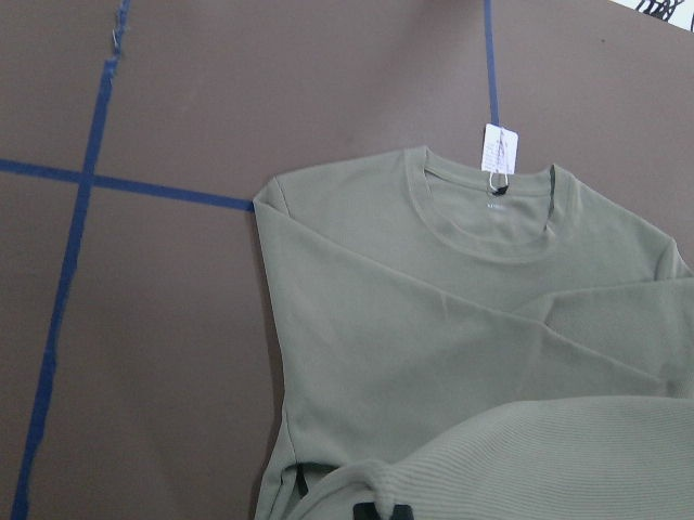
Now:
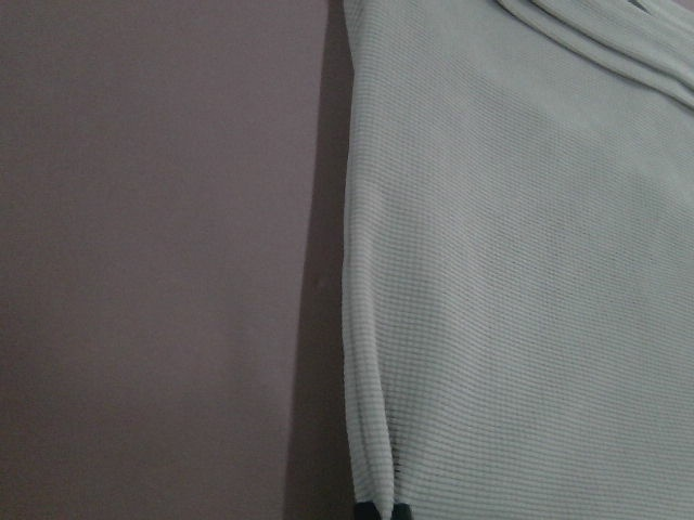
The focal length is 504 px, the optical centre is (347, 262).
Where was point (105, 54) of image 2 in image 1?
[132, 267]
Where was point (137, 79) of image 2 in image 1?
[147, 277]
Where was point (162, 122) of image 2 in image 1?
[159, 296]
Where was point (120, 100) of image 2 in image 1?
[140, 288]
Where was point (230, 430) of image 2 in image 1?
[194, 434]
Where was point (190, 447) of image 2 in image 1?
[177, 442]
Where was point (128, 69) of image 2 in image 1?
[143, 273]
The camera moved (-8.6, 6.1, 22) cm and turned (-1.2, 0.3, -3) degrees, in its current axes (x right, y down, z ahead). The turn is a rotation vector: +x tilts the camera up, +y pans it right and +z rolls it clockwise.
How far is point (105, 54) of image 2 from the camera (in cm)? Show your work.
Match in image 1: (132, 267)
Lens distortion: small
Without the rotation = (132, 267) rotated by (1.2, -0.3, 3) degrees = (129, 245)
Parallax in y = 245 − 54 = 191 px
Pixels from centre = 245 − 262 = -17 px
Depth = (focal length × move down − pixels from centre × move ahead) ÷ parallax = (504 × 6.1 − (-17) × 22) ÷ 191 = (3074.4 − (-374)) ÷ 191 = 3448.4 ÷ 191 = 18.1 cm
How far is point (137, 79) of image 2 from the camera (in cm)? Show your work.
Match in image 1: (147, 277)
Lens distortion: small
Without the rotation = (147, 277) rotated by (1.2, -0.3, 3) degrees = (144, 256)
Parallax in y = 256 − 79 = 177 px
Pixels from centre = 256 − 262 = -6 px
Depth = (focal length × move down − pixels from centre × move ahead) ÷ parallax = (504 × 6.1 − (-6) × 22) ÷ 177 = (3074.4 − (-132)) ÷ 177 = 3206.4 ÷ 177 = 18.1 cm
